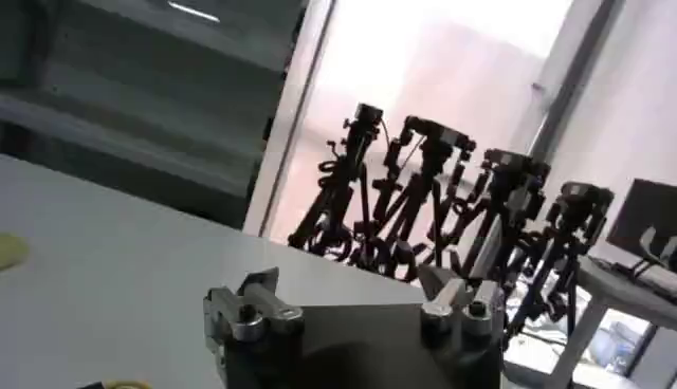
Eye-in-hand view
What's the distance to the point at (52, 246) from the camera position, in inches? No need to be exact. 13in
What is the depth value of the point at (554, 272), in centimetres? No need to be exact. 122cm
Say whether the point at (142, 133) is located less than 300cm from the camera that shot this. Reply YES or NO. YES
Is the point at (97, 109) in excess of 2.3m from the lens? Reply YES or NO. NO
